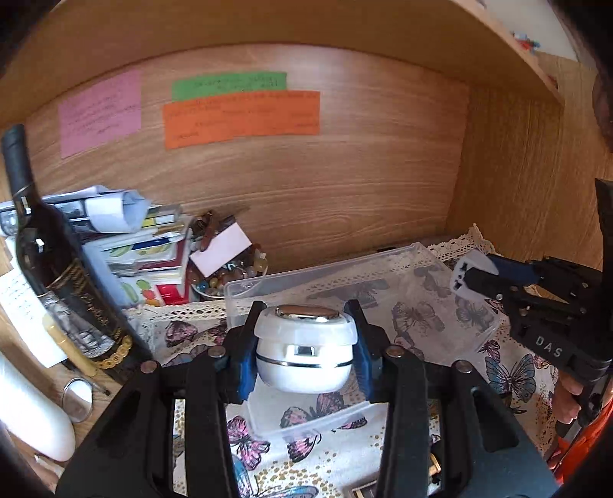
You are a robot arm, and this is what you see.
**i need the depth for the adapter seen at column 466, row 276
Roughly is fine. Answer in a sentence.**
I'd say 154 mm.

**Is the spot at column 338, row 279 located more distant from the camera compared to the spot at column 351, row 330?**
yes

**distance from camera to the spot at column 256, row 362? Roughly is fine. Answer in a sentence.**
I'd estimate 83 mm.

